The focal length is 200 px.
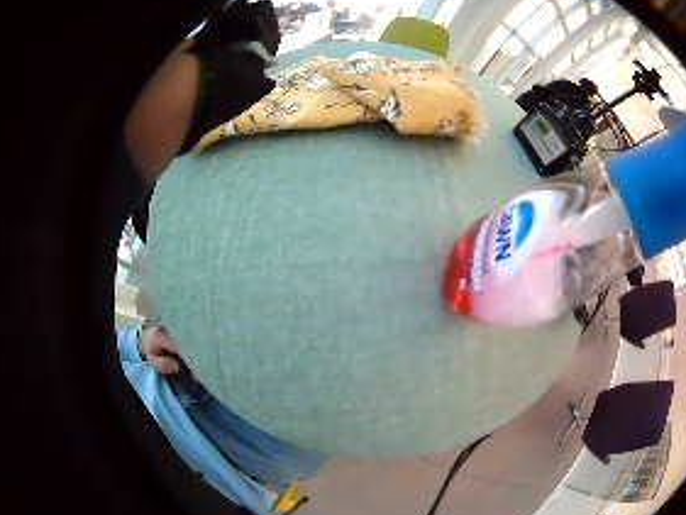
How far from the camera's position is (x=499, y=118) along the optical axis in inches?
10.41

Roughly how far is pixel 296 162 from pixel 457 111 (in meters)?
0.19

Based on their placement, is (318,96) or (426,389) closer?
(426,389)

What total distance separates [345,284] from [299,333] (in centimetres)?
5.6

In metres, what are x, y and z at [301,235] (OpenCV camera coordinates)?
(-0.038, -0.019, 0.181)

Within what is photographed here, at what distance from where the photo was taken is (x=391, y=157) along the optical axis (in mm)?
209

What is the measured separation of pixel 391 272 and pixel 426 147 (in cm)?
17.2

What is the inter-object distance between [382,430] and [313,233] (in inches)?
7.28

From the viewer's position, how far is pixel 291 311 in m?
0.16

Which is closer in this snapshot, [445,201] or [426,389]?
[426,389]

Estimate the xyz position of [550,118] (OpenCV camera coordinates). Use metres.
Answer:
(0.336, -0.263, 0.153)

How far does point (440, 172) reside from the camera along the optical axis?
204mm

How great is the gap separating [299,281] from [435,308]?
4.75 inches

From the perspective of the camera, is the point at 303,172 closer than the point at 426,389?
No

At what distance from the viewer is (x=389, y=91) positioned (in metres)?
0.17

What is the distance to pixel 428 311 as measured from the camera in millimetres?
158

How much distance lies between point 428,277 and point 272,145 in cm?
23.4

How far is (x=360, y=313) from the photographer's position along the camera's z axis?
16.0 centimetres

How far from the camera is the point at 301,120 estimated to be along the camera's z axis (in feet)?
0.66

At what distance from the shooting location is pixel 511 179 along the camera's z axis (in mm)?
207

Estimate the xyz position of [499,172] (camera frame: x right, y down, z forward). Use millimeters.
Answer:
(217, -131, 210)
